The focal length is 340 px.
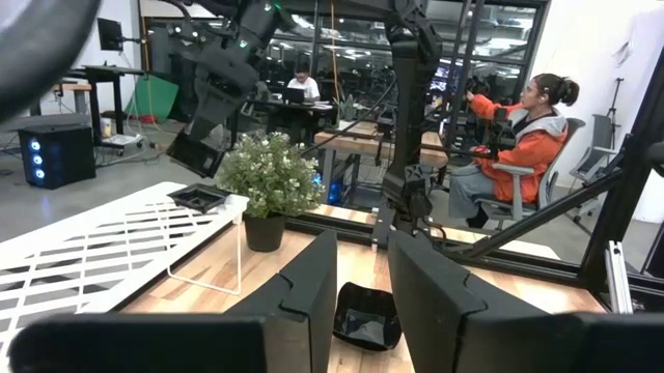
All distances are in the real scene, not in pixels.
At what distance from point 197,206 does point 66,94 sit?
3.656m

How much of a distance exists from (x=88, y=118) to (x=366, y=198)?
2.524m

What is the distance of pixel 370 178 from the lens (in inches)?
120.17

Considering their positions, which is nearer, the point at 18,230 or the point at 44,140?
the point at 18,230

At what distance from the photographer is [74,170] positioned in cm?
270.0

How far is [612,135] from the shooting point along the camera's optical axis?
328.5 cm

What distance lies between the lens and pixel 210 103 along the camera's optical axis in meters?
0.402

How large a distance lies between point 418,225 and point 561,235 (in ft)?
8.993

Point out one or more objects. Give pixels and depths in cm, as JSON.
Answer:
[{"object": "seated person", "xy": [519, 155], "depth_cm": 172.1}, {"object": "plate", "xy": [365, 317], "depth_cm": 44.9}]

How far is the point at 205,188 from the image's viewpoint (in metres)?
0.453

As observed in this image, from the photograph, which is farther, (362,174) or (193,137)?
(362,174)

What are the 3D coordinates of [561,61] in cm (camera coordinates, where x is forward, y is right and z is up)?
(364.5, 249.5, 141.0)

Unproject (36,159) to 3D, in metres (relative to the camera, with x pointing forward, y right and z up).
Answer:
(2.502, -2.237, 0.234)

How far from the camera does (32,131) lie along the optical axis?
8.041 ft

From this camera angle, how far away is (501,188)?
192.3 centimetres

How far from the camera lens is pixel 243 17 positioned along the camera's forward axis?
1.379ft

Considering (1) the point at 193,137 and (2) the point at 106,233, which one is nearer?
(2) the point at 106,233

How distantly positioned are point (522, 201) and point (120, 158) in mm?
3560
